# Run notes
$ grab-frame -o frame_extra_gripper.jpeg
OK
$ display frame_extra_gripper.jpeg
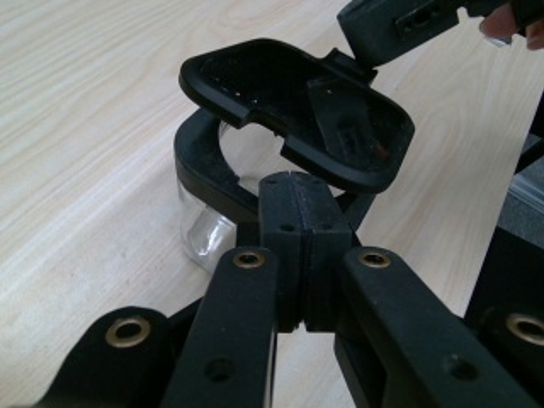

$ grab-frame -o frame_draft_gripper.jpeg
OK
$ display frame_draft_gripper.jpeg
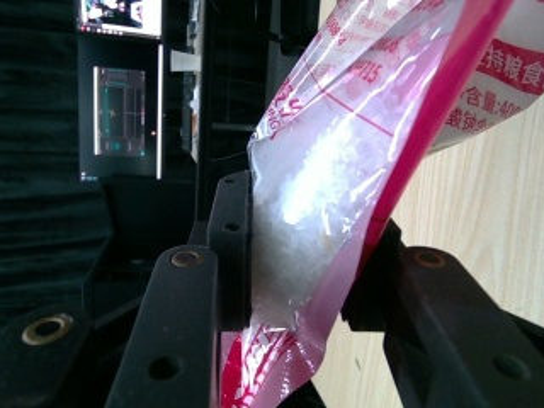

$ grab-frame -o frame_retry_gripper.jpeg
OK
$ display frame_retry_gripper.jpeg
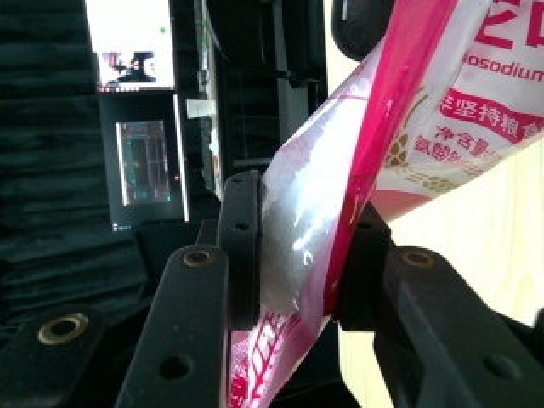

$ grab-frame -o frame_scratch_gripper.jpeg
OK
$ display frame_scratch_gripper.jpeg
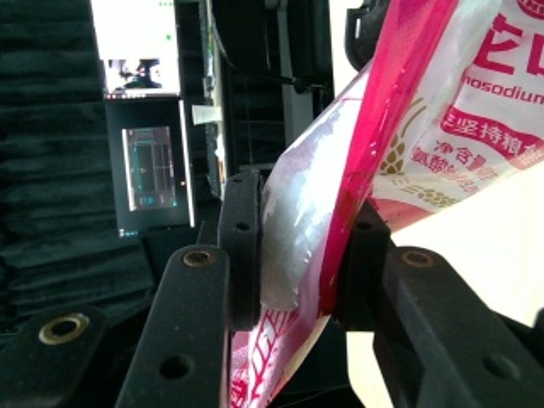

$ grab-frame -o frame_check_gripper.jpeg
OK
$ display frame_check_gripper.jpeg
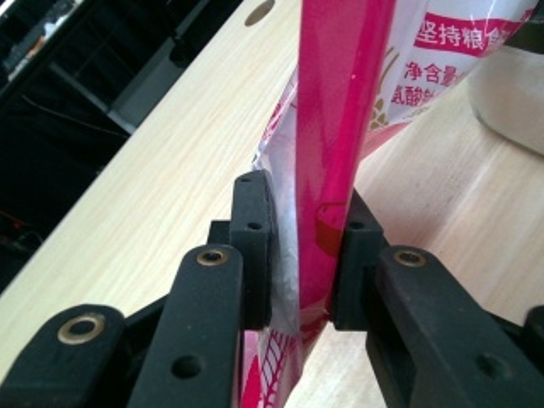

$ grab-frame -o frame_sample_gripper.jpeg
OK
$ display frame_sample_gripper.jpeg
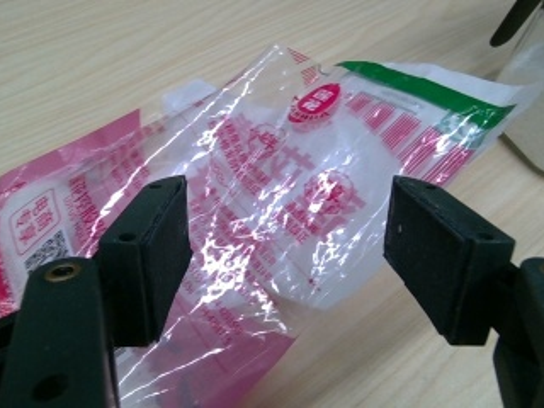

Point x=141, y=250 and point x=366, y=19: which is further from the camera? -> Point x=366, y=19.
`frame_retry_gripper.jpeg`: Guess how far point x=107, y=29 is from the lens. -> 65.9 inches.
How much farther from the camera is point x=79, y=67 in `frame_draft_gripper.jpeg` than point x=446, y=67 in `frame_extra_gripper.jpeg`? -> 50.6 inches.
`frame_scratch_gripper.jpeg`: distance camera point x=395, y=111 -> 2.8 inches.
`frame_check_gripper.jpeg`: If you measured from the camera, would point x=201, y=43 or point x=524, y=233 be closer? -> Point x=524, y=233.
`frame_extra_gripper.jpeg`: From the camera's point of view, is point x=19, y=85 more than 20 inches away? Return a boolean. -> False
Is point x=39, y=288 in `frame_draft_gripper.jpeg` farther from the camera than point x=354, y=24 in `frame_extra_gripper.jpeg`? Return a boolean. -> True
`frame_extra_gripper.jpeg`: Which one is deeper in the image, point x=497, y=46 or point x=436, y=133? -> Point x=497, y=46.
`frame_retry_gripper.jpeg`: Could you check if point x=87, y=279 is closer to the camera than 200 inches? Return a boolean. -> True
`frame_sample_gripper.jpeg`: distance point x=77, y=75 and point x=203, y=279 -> 7.7 inches.
